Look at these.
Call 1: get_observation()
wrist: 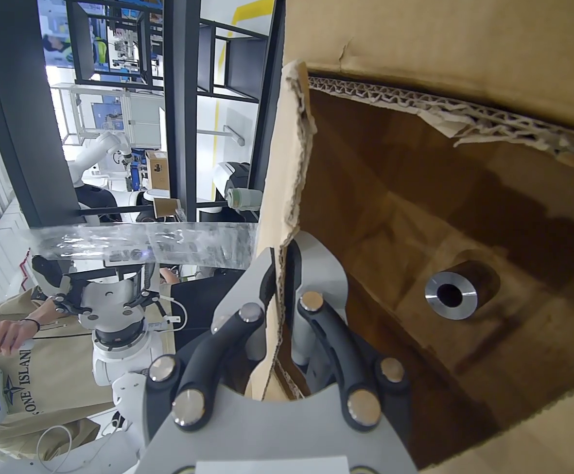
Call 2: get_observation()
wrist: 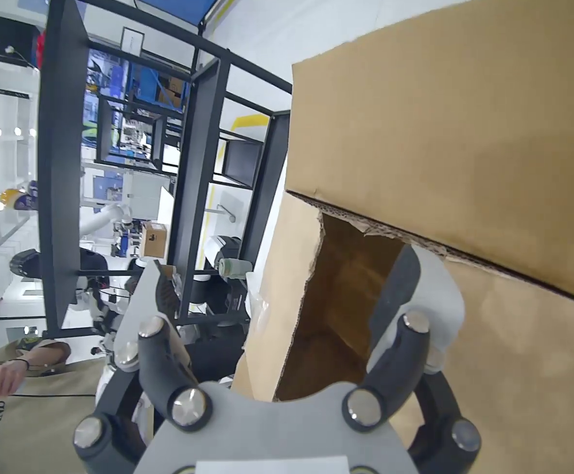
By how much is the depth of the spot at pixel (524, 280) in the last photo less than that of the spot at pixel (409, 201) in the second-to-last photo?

13.9 centimetres

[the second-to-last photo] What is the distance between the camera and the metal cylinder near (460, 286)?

17.0 centimetres

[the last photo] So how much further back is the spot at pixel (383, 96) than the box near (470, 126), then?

3.9 centimetres

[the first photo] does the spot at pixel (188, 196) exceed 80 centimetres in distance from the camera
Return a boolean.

False

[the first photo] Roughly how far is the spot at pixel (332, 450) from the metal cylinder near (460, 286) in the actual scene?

17.0 centimetres

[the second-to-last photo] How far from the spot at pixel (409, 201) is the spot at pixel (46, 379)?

87.8 centimetres

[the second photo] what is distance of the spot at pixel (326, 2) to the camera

139.6 centimetres

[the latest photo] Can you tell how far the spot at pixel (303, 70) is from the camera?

21.7 centimetres

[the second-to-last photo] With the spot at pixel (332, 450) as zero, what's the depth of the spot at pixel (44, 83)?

49.2 centimetres

